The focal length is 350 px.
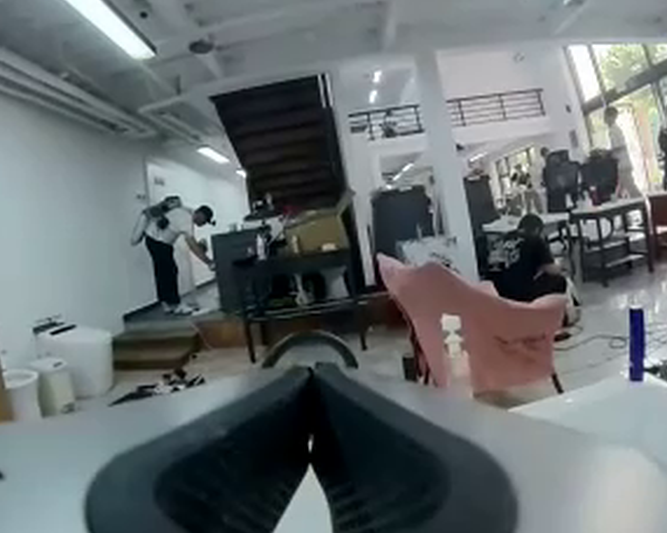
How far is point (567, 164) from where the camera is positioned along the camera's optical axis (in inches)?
139.68

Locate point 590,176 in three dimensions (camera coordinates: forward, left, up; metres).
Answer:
(3.465, -2.992, 0.920)

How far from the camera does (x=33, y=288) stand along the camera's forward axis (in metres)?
2.47

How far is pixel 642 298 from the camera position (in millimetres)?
2548

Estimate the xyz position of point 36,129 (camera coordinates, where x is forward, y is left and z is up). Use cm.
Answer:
(248.3, 277.4, 114.4)

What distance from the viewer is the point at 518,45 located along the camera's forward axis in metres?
3.06

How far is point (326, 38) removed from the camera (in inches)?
116.14

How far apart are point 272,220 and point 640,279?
406.3cm

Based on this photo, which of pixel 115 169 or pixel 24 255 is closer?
pixel 24 255

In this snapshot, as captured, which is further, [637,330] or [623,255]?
[623,255]

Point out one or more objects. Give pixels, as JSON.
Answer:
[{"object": "pump bottle", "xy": [452, 358]}]

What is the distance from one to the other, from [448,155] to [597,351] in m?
2.11

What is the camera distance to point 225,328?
3.42m

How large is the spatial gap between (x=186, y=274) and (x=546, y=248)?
4519 mm

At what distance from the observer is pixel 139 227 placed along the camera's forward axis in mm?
4052

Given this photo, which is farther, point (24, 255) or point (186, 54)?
point (186, 54)

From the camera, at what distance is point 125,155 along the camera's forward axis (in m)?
3.98

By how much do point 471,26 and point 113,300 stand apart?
487.9cm
